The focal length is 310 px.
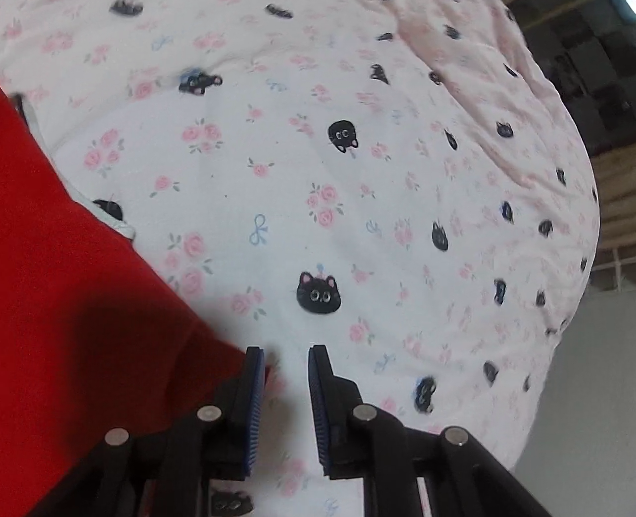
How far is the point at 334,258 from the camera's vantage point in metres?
0.206

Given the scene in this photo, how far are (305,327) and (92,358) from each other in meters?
0.123

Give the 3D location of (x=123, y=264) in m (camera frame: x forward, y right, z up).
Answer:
(0.126, -0.094, -0.002)

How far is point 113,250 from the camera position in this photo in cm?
12.5

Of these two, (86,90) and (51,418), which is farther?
(86,90)

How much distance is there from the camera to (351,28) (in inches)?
11.98

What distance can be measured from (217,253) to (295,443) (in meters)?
0.123

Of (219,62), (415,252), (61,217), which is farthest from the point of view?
(415,252)

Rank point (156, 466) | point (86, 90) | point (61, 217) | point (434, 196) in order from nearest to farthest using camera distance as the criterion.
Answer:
point (156, 466)
point (61, 217)
point (86, 90)
point (434, 196)

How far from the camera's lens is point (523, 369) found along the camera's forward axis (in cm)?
33.2

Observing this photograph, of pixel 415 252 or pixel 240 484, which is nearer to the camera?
pixel 240 484

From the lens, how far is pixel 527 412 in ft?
1.086

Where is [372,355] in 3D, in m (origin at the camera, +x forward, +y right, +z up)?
(0.206, 0.040, -0.068)

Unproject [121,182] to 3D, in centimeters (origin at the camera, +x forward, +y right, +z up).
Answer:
(13.9, -10.7, 4.4)

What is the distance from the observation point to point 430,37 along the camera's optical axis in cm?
36.1

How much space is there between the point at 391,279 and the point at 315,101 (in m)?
0.154

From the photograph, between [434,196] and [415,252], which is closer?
[415,252]

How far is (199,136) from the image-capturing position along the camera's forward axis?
169 millimetres

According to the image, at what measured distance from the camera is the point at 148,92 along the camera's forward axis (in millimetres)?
158

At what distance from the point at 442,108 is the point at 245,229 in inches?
12.93

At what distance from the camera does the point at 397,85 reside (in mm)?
296

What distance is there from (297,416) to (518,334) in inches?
13.04

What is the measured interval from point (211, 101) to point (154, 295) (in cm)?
13.5
